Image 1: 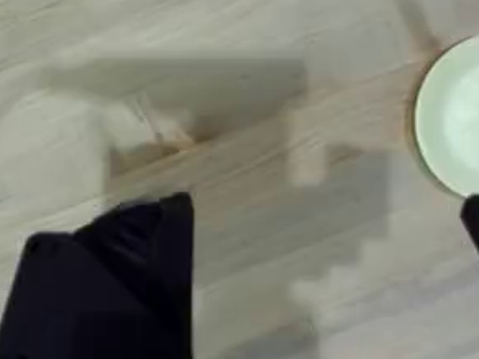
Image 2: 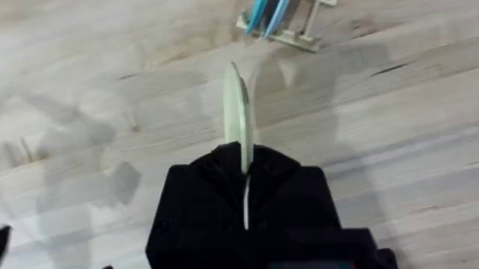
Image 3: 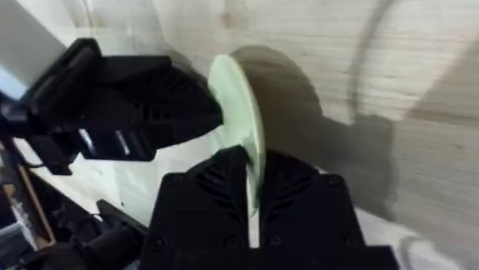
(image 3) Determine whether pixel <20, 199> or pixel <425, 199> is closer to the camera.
pixel <425, 199>

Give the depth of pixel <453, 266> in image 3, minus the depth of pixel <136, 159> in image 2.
-10.8 in

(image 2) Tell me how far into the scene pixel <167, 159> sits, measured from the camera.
17.7 in

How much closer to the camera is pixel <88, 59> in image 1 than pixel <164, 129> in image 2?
2.4 in

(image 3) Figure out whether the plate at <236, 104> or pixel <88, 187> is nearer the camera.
the plate at <236, 104>

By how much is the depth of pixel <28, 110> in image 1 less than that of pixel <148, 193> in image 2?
3.2 in

